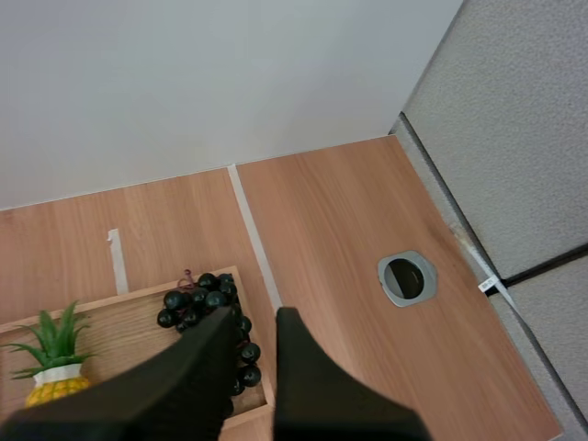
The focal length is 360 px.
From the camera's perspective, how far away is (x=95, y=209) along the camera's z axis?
0.452 m

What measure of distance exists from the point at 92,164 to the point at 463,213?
47.8 centimetres

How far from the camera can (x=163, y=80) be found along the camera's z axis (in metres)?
0.343

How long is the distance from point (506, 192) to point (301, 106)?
0.264 metres

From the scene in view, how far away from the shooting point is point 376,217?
0.510 meters

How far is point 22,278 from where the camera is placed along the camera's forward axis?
1.314 feet

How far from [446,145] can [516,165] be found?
108 mm

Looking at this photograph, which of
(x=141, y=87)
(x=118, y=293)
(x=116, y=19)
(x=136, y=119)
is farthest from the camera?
(x=118, y=293)

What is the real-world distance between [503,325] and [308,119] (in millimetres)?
376

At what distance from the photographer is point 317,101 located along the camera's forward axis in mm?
448

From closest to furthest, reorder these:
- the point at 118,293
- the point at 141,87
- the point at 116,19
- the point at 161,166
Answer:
the point at 116,19, the point at 141,87, the point at 118,293, the point at 161,166

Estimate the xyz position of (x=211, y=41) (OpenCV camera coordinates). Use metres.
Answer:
(-0.077, -0.166, 0.322)

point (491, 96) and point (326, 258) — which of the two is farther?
point (326, 258)

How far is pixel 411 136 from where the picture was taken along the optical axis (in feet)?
1.774

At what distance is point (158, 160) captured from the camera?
17.62 inches

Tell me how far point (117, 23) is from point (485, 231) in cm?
45.6

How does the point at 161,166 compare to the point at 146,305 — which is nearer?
the point at 146,305

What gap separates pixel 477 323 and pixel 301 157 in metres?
0.333

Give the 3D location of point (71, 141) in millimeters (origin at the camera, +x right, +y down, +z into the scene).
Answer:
(-239, -87, 374)

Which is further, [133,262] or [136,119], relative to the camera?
[133,262]

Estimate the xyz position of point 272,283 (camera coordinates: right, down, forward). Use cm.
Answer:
(-3.0, 7.4, 44.4)

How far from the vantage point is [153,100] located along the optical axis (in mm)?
362

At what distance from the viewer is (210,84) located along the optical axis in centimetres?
36.8
